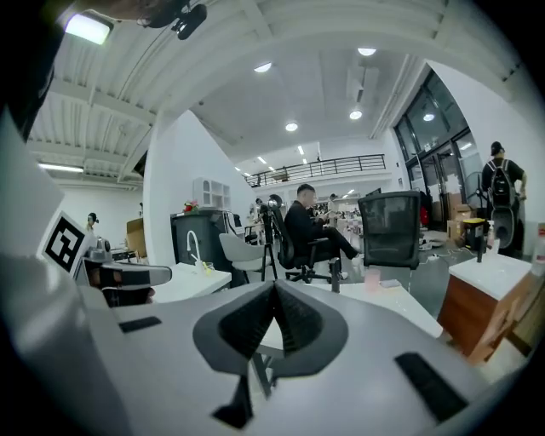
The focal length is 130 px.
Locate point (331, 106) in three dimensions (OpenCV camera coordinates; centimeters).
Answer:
(229.7, -463.9, 405.2)

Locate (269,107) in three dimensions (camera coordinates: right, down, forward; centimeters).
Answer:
(-27.1, -454.4, 431.6)

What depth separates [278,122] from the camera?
512.5 cm

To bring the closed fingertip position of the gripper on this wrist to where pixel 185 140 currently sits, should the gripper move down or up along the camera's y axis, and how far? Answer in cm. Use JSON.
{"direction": "up", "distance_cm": 173.6}

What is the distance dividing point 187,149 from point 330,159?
590.1 cm

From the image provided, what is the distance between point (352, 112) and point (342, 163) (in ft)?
7.77

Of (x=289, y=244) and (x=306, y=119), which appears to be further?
(x=306, y=119)

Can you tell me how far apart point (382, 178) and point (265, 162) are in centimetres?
617.7

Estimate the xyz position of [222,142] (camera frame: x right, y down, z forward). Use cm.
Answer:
(-287.3, -406.3, 603.0)

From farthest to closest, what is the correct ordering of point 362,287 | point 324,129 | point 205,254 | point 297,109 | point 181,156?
1. point 324,129
2. point 297,109
3. point 181,156
4. point 205,254
5. point 362,287

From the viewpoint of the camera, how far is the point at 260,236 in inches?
179.28

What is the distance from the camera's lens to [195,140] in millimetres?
2488

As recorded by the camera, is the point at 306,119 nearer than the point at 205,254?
No

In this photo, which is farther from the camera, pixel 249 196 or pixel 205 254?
pixel 249 196

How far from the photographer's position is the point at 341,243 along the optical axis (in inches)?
55.42

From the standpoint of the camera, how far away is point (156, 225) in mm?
1047

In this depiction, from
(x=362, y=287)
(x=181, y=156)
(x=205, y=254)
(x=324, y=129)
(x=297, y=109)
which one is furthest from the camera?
(x=324, y=129)

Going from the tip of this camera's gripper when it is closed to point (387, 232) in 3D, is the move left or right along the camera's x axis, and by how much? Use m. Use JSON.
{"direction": "right", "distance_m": 0.914}

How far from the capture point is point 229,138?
19.704ft

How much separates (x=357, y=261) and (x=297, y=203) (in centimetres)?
96.1

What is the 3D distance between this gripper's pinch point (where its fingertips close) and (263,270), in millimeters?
1138

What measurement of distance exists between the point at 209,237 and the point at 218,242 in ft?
0.41

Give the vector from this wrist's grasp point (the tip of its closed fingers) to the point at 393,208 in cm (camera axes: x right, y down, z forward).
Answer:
(88.5, -12.7, 65.1)

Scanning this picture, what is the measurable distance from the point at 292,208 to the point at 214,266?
1024 millimetres

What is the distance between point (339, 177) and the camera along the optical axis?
552.5cm

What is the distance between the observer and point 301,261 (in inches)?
50.28

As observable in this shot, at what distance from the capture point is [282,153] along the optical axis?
662.9 centimetres
